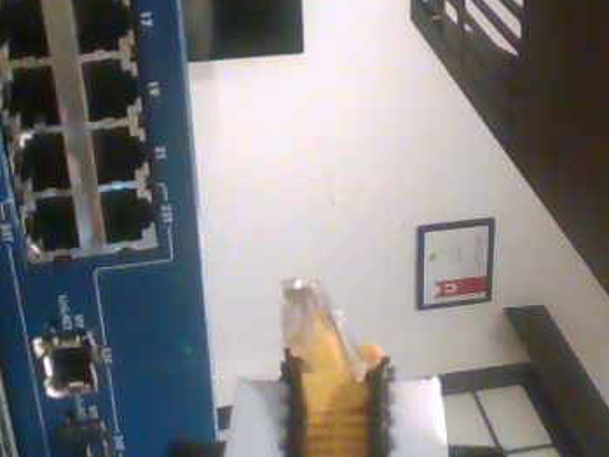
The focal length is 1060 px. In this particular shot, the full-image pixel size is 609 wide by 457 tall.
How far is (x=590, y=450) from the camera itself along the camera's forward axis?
277.2 centimetres

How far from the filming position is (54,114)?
8.03 inches

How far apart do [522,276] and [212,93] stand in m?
0.996

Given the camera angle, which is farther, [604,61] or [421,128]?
[421,128]

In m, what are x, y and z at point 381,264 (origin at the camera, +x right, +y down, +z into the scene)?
(0.209, 0.098, 2.897)

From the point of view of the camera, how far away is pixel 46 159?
8.22 inches

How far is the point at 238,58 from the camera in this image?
8.856 feet

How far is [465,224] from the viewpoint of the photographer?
286.5 cm

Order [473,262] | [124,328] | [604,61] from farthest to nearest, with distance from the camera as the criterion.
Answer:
[473,262] > [604,61] > [124,328]

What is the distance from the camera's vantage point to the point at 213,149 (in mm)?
2781

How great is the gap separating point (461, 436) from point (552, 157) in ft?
8.540

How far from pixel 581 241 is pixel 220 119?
2.378 meters

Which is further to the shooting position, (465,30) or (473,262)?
(473,262)

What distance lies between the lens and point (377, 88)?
8.882 feet

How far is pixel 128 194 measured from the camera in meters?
0.215

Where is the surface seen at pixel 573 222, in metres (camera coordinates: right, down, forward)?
(0.106, -0.002, 0.418)

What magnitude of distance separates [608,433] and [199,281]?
2749mm
